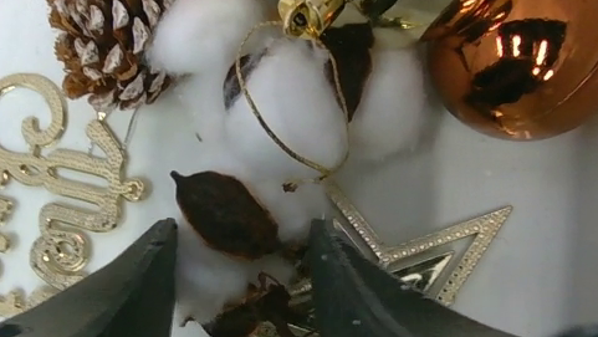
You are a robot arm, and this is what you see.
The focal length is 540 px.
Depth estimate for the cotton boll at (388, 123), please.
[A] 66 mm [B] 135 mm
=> [B]
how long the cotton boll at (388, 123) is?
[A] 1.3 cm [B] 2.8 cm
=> [B]
